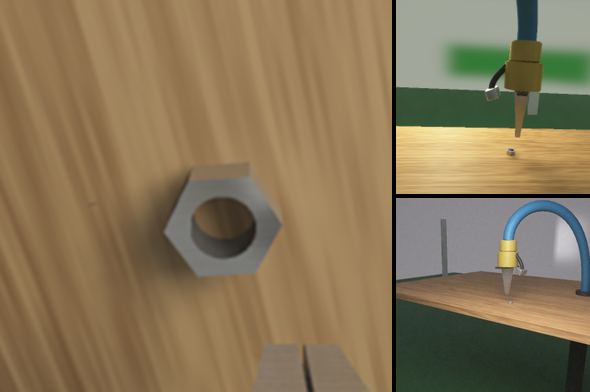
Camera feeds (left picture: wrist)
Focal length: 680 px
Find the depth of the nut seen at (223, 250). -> The nut seen at (223, 250) is at a depth of 13.3cm.
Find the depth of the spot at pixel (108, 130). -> The spot at pixel (108, 130) is at a depth of 13.3cm.
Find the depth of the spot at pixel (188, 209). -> The spot at pixel (188, 209) is at a depth of 12.7cm.
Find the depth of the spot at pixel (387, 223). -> The spot at pixel (387, 223) is at a depth of 13.6cm.
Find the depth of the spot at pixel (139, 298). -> The spot at pixel (139, 298) is at a depth of 14.4cm.
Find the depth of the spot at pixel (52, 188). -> The spot at pixel (52, 188) is at a depth of 13.8cm.
